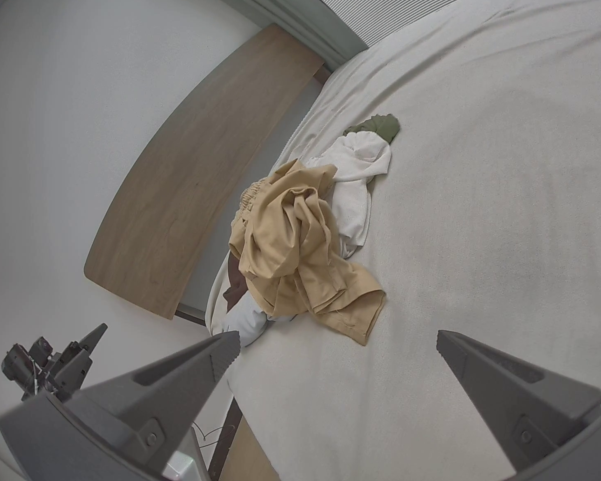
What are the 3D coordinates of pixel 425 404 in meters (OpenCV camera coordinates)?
(0.102, 0.146, 0.139)

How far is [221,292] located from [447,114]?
751mm

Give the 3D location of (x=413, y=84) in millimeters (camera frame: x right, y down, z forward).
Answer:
(232, -337, 347)

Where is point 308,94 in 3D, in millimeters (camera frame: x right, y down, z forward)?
(21, -804, 1031)

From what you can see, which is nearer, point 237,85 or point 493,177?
point 493,177

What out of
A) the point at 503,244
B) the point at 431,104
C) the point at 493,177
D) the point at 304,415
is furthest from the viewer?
the point at 431,104

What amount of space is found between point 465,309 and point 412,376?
0.262 feet

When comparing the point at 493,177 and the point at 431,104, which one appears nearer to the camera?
the point at 493,177

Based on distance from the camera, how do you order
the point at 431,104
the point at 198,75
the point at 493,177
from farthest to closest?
1. the point at 198,75
2. the point at 431,104
3. the point at 493,177

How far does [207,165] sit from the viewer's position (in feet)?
2.631

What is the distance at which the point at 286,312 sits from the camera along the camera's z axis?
0.315m

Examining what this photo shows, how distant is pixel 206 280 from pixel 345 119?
0.783 metres

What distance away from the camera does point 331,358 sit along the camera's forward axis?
0.810 feet

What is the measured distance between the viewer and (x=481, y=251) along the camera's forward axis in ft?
0.505

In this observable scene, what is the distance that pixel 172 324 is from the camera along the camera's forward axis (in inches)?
30.73

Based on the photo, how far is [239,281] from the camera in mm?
487

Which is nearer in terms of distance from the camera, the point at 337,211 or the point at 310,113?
the point at 337,211

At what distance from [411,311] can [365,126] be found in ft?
1.093

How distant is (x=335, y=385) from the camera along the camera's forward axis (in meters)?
0.223

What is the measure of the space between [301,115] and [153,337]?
1.218 metres

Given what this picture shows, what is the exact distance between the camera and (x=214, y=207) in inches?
32.38

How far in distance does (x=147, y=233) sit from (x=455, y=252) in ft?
2.967

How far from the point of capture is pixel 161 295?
2.437 feet
